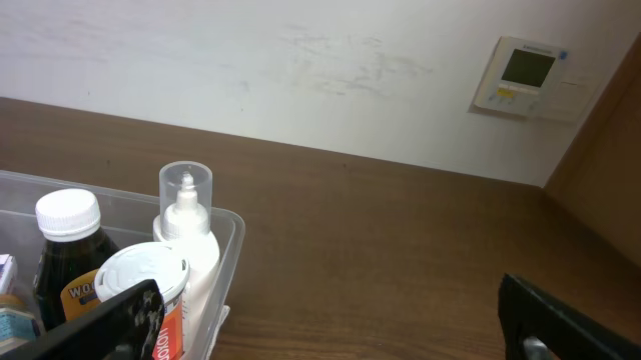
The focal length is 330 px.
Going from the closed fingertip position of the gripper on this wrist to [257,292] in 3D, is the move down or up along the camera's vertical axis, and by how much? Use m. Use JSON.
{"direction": "down", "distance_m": 0.073}

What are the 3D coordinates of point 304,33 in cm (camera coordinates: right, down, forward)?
(-2.1, -24.4, 54.3)

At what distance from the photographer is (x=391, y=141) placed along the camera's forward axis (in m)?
0.640

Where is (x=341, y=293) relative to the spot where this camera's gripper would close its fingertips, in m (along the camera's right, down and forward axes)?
(0.024, 0.082, 0.234)

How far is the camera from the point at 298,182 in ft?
1.665

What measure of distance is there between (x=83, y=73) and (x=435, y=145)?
65.3 cm

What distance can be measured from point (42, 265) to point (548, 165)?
2.701 ft

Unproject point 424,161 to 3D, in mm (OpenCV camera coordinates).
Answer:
(218, -35, 666)

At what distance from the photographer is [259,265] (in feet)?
1.116

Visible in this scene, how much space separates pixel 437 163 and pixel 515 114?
17.2cm

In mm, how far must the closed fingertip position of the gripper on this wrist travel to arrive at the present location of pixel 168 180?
138

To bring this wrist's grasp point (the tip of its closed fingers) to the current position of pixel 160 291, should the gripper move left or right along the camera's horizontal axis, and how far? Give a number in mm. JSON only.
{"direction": "left", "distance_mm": 43}

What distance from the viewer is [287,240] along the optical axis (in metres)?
0.383

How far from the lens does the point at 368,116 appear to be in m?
0.615

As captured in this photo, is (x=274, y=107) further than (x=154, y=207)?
Yes

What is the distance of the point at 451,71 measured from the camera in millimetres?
584

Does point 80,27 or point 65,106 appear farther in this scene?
point 65,106

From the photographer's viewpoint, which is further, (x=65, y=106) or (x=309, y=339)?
(x=65, y=106)

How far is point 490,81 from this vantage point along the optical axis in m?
0.592

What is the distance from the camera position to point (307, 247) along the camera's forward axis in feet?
1.243

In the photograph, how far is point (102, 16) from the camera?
1.683 ft

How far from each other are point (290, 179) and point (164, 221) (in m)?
0.319

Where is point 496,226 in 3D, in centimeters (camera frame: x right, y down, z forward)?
(28.2, 7.5, 51.0)

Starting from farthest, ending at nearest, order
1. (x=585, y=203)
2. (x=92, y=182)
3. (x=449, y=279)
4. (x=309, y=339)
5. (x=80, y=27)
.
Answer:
1. (x=585, y=203)
2. (x=80, y=27)
3. (x=92, y=182)
4. (x=449, y=279)
5. (x=309, y=339)

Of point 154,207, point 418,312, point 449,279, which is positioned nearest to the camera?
point 154,207

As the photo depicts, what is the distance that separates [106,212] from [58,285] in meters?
0.061

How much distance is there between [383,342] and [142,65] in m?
0.557
